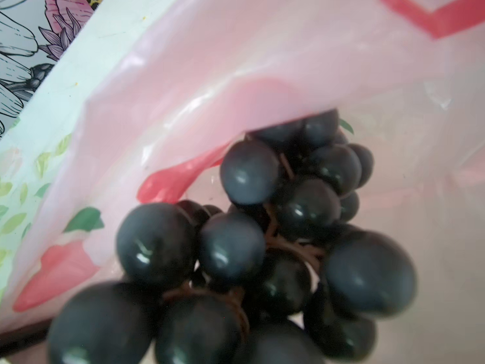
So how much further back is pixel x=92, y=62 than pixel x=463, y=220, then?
approx. 12.1 centimetres
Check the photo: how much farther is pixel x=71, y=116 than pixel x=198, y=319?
approx. 20.3 centimetres
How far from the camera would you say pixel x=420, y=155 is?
approx. 17.5 centimetres
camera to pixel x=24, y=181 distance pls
approx. 24.8 centimetres
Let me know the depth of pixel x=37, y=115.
approx. 27.3 centimetres
